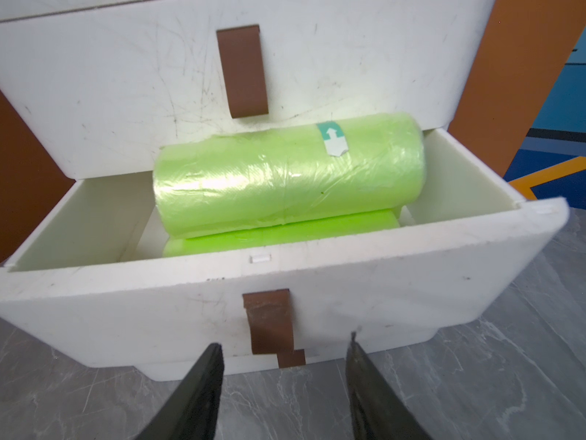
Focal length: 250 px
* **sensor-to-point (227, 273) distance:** 10.1 cm
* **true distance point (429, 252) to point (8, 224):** 55.7 cm
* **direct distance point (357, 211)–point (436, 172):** 7.9 cm
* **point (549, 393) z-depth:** 19.0 cm
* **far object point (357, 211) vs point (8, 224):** point (8, 224)
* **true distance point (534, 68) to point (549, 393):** 29.4 cm
